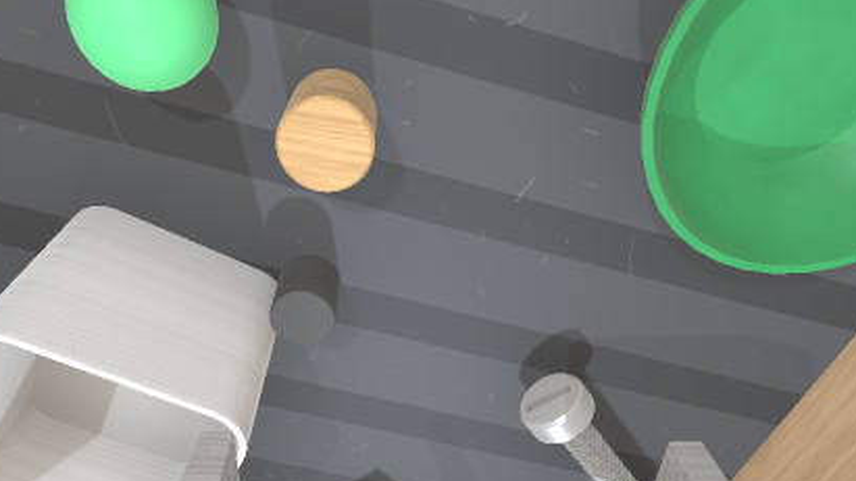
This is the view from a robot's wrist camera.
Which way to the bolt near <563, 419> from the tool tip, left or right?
right
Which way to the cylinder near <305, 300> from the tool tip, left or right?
left
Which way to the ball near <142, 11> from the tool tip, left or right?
left
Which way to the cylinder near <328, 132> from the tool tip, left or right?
left
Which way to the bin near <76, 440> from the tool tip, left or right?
left
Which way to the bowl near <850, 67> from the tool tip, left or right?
right
